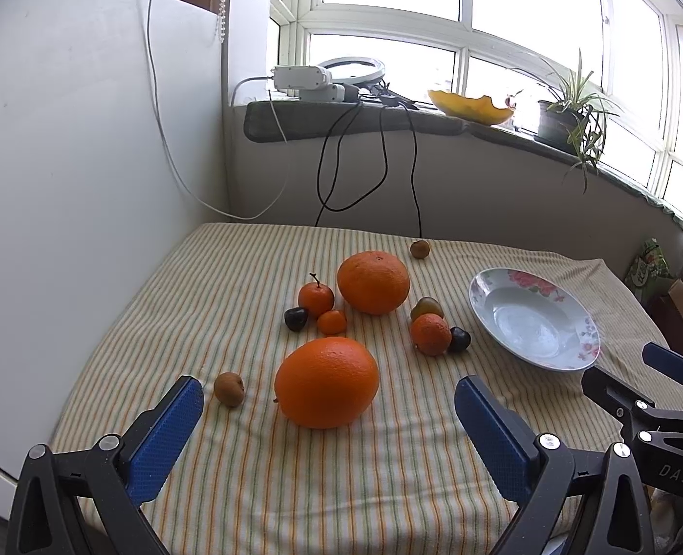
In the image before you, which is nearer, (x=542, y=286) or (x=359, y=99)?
(x=542, y=286)

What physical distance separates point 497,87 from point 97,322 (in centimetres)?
154.7

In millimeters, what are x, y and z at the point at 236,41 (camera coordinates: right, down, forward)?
(-205, -483, 442)

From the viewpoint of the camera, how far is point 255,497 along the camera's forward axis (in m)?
0.149

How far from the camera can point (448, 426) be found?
0.201 m

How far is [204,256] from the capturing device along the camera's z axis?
37.9 centimetres

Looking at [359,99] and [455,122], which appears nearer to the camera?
[455,122]

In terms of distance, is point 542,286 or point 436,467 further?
point 542,286

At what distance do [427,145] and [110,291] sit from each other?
55.3 cm

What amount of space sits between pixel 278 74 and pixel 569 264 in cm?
67.1

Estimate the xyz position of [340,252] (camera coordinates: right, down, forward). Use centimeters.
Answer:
(-0.1, -3.4, 40.7)

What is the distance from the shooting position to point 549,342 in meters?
0.277

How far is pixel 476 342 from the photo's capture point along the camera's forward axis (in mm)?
283

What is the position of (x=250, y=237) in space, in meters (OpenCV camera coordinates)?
(-0.134, -0.059, 0.426)

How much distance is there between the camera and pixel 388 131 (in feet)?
1.638

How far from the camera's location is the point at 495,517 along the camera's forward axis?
0.135 metres

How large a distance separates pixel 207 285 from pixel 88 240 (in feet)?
0.500

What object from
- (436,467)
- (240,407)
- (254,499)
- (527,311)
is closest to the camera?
(254,499)

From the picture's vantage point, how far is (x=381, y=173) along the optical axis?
0.539 meters

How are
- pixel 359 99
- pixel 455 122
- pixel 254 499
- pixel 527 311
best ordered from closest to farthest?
pixel 254 499 → pixel 527 311 → pixel 455 122 → pixel 359 99

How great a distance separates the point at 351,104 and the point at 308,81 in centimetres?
10.0

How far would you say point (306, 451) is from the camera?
0.598ft

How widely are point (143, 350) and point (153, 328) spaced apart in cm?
3.1
